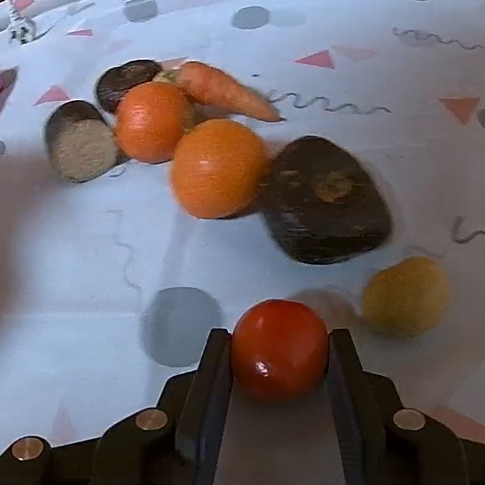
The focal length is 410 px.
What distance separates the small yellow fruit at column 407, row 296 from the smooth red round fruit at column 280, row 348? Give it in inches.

1.7

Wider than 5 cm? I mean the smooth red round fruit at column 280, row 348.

no

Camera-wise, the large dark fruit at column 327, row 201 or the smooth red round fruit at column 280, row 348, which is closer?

smooth red round fruit

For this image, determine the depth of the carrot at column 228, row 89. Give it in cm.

19.7

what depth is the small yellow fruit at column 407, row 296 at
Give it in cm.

12.0

